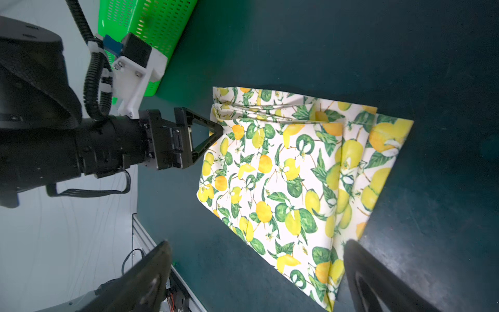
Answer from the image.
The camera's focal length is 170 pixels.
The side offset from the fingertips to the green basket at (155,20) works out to 17.7 centimetres to the left.
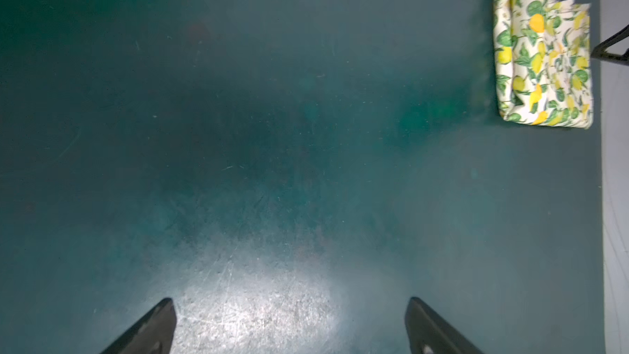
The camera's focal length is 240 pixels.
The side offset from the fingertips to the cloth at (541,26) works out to 31.9 centimetres to the right.
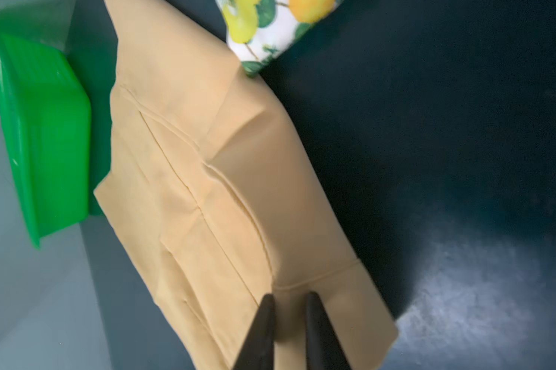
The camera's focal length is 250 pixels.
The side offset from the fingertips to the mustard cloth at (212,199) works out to 6.4 centimetres to the left.
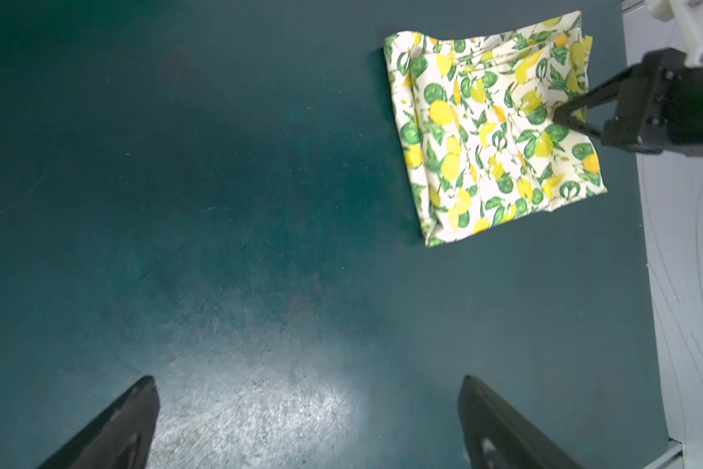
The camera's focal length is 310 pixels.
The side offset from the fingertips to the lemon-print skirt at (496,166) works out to 20.5 centimetres to the right.
